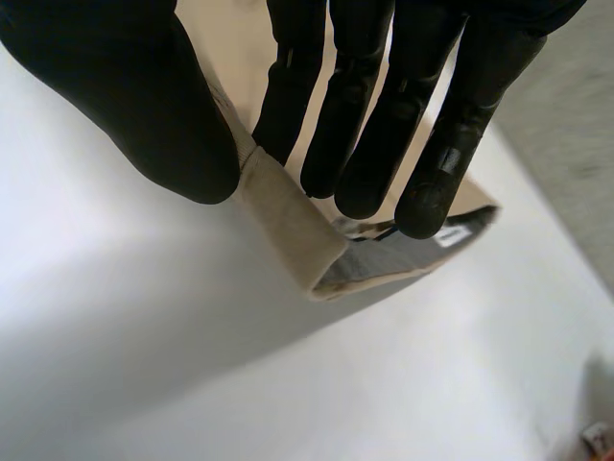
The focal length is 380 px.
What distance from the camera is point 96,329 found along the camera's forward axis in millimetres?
172

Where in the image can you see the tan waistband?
(298,226)

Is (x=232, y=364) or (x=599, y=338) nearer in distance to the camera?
(x=232, y=364)

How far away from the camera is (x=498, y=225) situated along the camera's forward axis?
0.462m

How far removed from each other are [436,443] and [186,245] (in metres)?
0.205

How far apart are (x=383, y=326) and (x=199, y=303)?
135mm

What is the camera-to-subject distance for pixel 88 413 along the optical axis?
155 millimetres

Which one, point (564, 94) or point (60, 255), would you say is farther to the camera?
point (564, 94)

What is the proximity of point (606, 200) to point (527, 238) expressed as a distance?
0.186 metres

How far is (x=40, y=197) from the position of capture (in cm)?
18.6

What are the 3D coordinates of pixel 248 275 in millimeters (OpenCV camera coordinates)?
(-33, 29, 232)

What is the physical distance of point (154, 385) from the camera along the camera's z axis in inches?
6.85

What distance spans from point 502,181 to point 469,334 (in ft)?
1.024

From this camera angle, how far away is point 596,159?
0.568 metres

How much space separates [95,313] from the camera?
0.175m

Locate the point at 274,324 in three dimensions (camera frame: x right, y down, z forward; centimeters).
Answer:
(-1.7, 5.7, 22.4)

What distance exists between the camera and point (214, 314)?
0.207 metres

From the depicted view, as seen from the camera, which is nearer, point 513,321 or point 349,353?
point 349,353
